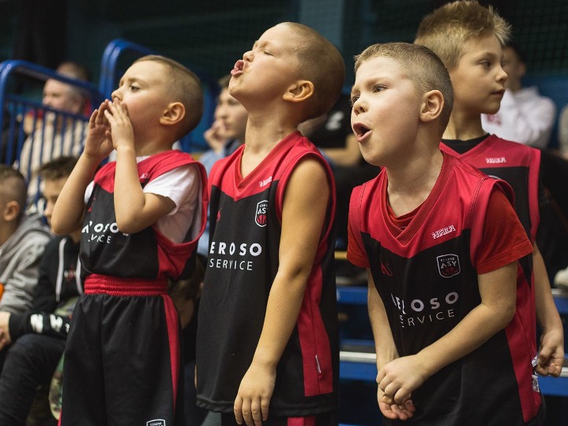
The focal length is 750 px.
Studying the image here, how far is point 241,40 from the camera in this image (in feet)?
19.2

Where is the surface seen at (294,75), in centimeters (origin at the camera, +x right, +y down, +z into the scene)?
(3, -36, 198)

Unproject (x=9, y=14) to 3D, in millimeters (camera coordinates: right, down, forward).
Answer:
(-2552, -1841, 7021)

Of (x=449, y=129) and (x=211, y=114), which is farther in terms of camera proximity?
(x=211, y=114)

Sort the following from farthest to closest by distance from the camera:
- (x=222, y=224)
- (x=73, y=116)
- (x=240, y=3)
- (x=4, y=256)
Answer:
(x=240, y=3) > (x=73, y=116) > (x=4, y=256) > (x=222, y=224)

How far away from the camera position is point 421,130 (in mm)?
1658

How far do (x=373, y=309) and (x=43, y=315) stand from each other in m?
1.38

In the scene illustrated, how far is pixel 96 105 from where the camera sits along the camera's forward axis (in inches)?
169

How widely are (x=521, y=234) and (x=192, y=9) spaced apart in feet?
16.7

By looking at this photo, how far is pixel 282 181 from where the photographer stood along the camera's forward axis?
1824 mm

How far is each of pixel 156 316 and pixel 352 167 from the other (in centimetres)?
175

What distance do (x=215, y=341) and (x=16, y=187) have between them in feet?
5.45

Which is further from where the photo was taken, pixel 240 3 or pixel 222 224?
pixel 240 3

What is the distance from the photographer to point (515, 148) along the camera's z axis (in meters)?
1.99

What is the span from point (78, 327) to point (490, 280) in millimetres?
1114

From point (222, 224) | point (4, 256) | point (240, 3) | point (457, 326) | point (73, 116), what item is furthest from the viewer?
point (240, 3)

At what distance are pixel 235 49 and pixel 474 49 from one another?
4012mm

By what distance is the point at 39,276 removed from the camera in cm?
292

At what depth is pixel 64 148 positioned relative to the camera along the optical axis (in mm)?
4177

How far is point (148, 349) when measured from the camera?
6.61 feet

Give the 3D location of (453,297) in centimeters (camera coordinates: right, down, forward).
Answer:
(36, 18, 161)

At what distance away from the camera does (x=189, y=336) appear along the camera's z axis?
111 inches
